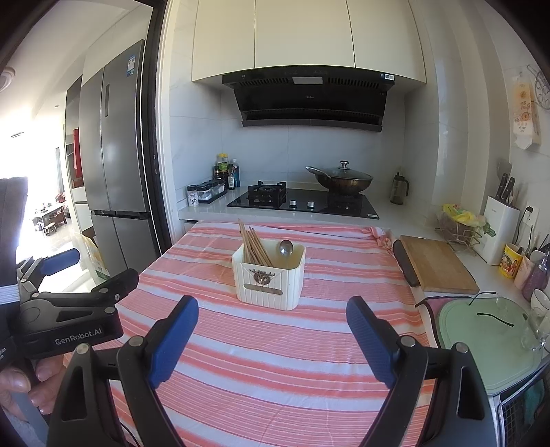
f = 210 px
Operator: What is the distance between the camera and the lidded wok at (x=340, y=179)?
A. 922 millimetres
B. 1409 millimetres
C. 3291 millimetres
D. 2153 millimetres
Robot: A
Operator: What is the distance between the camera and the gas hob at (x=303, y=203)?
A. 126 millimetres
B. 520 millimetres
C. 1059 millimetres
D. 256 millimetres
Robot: C
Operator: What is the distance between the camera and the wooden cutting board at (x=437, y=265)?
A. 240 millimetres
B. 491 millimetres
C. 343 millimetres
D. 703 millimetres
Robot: B
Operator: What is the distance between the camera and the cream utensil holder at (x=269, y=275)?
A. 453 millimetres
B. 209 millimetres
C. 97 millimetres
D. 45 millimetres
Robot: A
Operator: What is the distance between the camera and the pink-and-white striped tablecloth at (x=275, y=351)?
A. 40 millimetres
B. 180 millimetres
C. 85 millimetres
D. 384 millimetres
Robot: D
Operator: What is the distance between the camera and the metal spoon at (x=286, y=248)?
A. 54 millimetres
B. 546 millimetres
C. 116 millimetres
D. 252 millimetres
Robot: B
